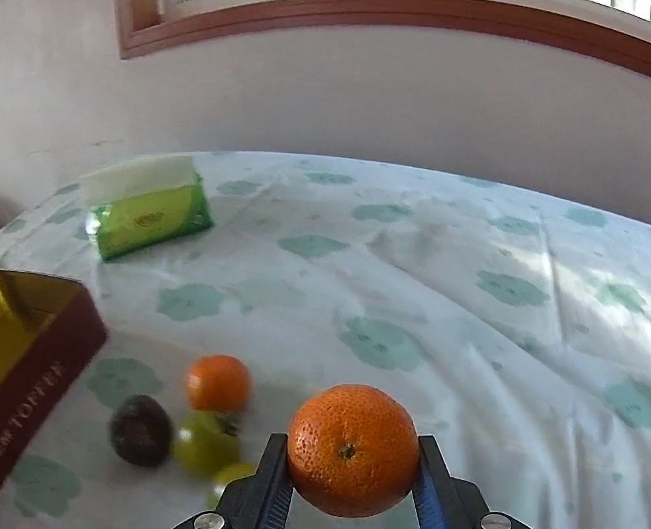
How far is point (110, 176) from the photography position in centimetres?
39.5

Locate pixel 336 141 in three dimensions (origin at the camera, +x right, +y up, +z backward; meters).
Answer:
(0.020, 0.262, -0.841)

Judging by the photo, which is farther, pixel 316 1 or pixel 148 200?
pixel 316 1

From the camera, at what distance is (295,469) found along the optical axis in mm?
100

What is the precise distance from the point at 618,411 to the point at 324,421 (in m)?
0.23

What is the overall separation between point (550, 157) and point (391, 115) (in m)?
0.32

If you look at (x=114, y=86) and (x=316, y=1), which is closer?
(x=316, y=1)

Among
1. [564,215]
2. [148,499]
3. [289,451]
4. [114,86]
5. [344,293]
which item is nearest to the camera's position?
[289,451]

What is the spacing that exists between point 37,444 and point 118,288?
0.18 meters

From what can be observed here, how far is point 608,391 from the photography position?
8.78 inches

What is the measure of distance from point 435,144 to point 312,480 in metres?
0.76

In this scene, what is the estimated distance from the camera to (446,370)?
254mm

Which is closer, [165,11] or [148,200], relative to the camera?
[148,200]

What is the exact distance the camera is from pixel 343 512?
0.311 feet

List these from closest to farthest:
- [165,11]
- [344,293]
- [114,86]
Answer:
[344,293] < [165,11] < [114,86]

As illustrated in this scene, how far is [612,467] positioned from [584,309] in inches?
6.24

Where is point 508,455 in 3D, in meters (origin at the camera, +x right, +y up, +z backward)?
(0.104, -0.105, -0.195)

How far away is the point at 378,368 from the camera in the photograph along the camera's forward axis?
0.26m

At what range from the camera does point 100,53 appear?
943mm

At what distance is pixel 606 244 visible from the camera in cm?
40.1

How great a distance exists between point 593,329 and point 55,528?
0.41 metres

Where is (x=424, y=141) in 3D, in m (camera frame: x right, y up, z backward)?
(0.190, 0.248, -0.766)

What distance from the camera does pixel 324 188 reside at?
51.8 centimetres
